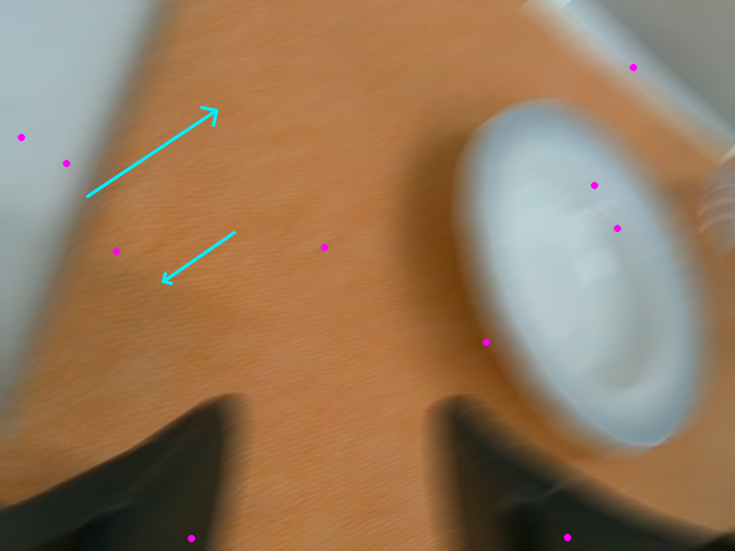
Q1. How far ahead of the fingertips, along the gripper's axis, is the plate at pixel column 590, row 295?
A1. Approx. 166 millimeters

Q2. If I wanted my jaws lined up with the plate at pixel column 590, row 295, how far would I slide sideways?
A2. Right: 129 millimeters

